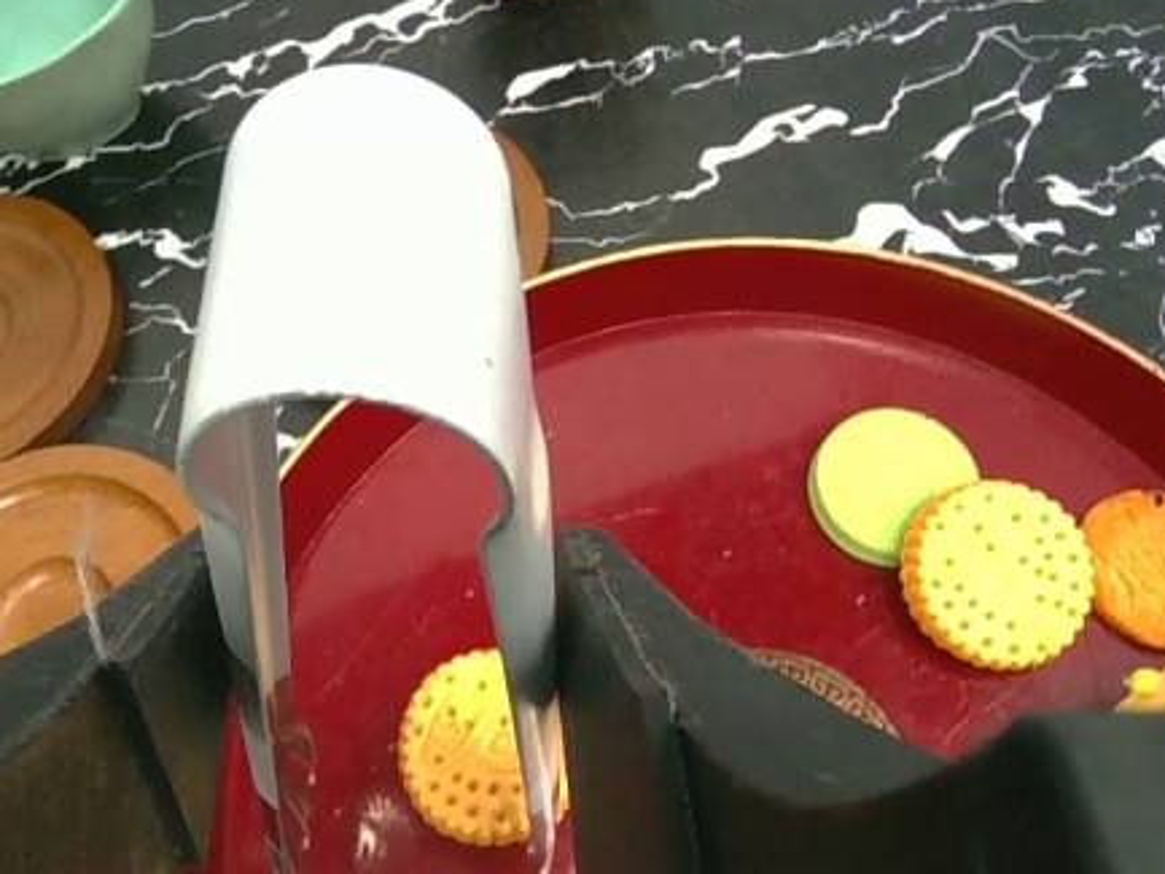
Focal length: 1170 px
### Is it a mistake to try to cover the teal cup with a cloth cut exactly to the outline of the round yellow biscuit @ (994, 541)?
yes

### Which of the round yellow biscuit or the teal cup would a compact lightbox more easily hold for photographing?
the round yellow biscuit

### If you spun the picture half a turn, which of the teal cup or the round yellow biscuit would sit lower in the frame?
the teal cup

### Which side of the teal cup, right or left as the camera sees it, would you poke so that it slides farther from the round yellow biscuit?
right

### Is the claim 'the round yellow biscuit is not on the right side of the photo' correct?
no

### To tow the teal cup further from the centre of the photo, which side of it should the rope be tied to, right or left?
left

